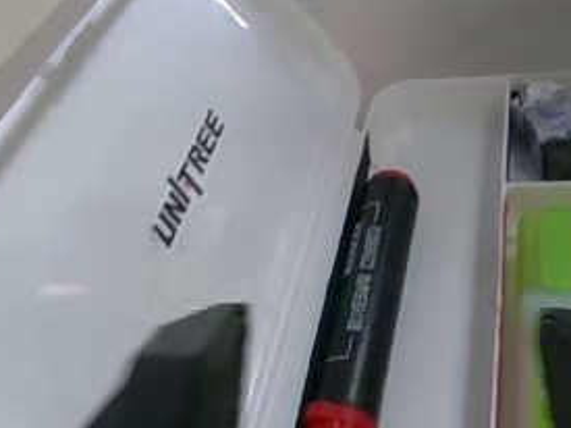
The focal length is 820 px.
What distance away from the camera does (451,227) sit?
0.259m

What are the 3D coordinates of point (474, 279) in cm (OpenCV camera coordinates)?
(5.7, 2.0, 24.2)

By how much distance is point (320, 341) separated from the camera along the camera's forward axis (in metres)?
0.222

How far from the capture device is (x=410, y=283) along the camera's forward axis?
243 millimetres

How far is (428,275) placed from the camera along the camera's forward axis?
245mm

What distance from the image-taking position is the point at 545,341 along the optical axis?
101 mm

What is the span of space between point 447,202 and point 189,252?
9.7 centimetres

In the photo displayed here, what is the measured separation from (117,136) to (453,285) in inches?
4.18

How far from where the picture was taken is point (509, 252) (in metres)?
0.247

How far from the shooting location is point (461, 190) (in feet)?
0.892

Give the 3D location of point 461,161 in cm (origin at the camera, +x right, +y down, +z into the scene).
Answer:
(6.1, -1.8, 28.3)

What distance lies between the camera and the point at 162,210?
207 millimetres

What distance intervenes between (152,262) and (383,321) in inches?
2.52

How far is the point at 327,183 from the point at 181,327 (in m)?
0.178

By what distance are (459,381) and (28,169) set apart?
4.72 inches

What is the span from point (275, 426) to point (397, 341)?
4.6 centimetres

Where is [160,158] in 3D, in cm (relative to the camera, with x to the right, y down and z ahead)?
(-3.1, -1.4, 21.2)

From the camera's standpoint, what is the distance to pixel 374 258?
0.236 meters
